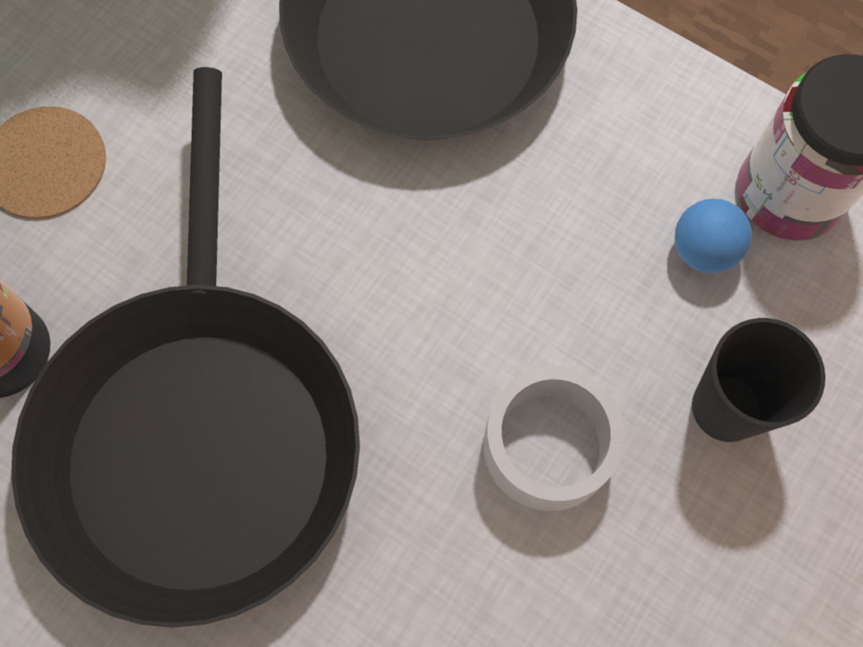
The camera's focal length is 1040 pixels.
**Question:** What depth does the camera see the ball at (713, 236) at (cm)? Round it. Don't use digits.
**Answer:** Seventy-six centimetres.

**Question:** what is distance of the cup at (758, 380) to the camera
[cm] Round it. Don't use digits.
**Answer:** Seventy-six centimetres.

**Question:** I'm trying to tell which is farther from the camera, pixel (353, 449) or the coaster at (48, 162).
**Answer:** The coaster at (48, 162).

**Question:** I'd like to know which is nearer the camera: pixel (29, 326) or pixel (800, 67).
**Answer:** Pixel (29, 326).

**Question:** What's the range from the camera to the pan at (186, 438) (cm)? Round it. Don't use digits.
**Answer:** Seventy-six centimetres.

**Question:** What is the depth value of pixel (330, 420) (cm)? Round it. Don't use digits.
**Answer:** Seventy-five centimetres.

